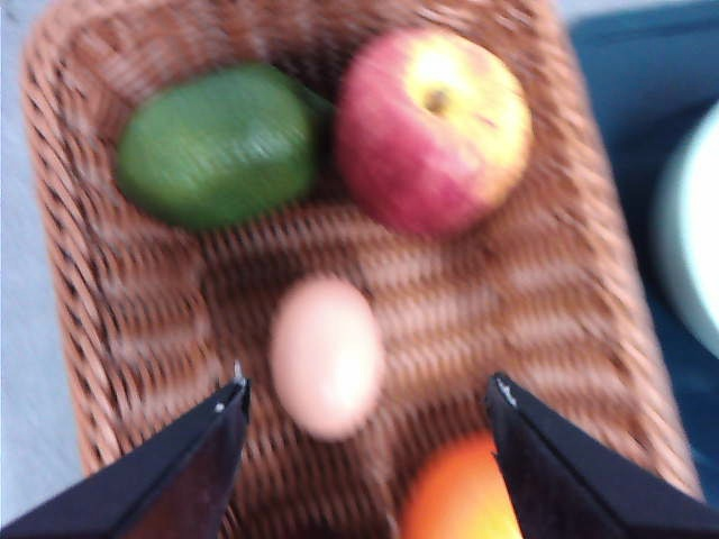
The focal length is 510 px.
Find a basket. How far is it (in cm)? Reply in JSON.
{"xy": [530, 297], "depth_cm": 21.7}
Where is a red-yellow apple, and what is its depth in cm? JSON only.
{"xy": [433, 143], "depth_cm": 16.6}
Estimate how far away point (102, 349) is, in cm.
17.0
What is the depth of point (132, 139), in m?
0.179
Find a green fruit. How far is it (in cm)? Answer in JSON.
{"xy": [226, 146], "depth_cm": 17.8}
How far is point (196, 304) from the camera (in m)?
0.217
